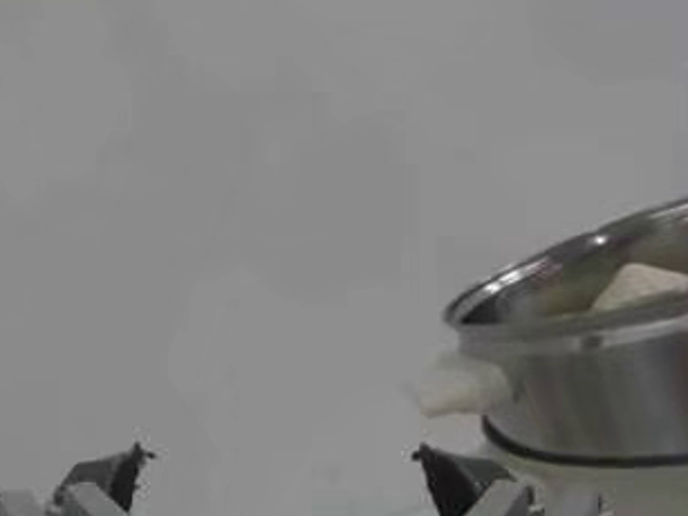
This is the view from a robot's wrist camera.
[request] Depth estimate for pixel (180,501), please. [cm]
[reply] 67.5 centimetres.
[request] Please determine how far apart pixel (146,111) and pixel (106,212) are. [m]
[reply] 0.099 metres.
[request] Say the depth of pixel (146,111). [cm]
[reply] 66.4 centimetres.
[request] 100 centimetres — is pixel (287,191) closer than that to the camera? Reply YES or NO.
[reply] YES.
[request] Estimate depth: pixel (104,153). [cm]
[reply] 65.3 centimetres.
